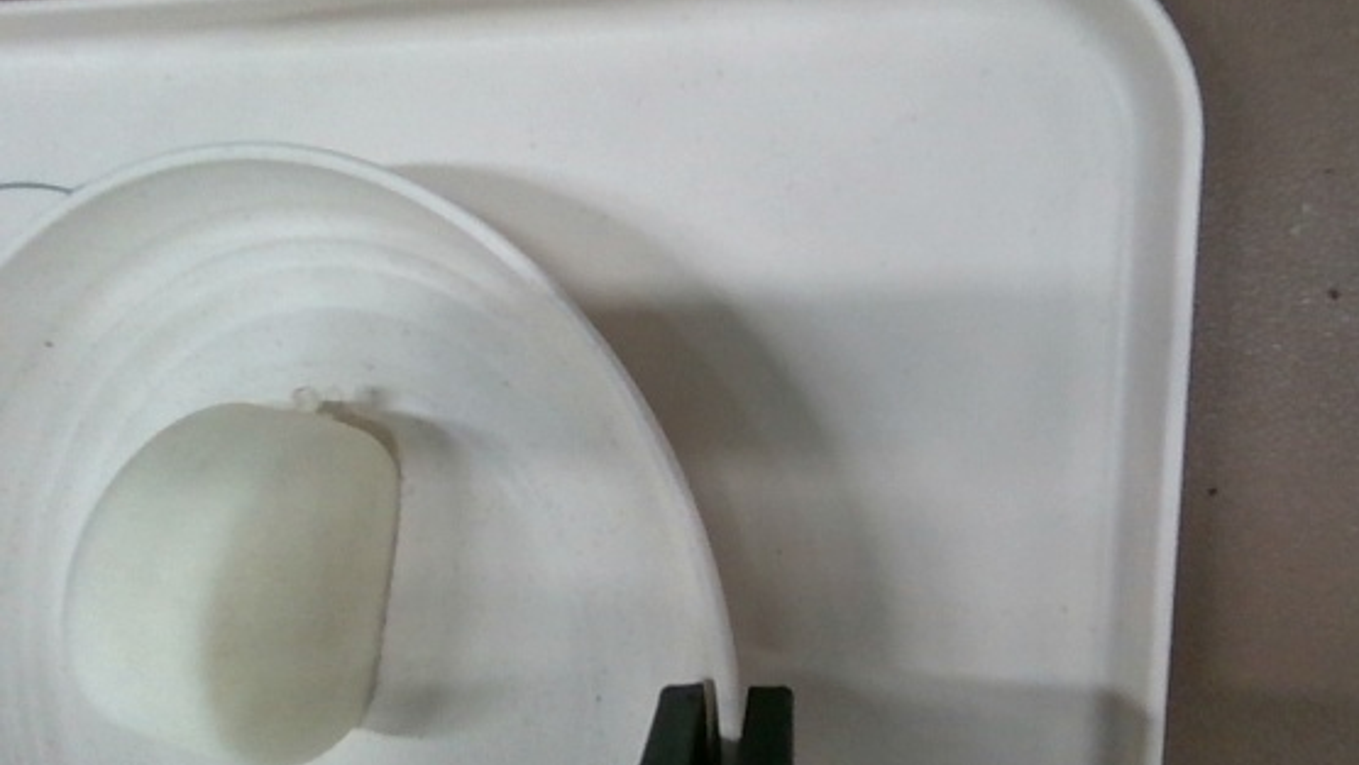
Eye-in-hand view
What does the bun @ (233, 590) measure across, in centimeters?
About 5.3 cm.
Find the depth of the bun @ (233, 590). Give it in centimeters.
It's roughly 15.5 cm from the lens.
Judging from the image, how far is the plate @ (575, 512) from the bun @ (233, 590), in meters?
About 0.058 m, straight-line.
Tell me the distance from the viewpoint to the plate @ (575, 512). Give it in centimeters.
It's 17.9 cm away.
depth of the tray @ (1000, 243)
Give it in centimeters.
15.9 cm or so.
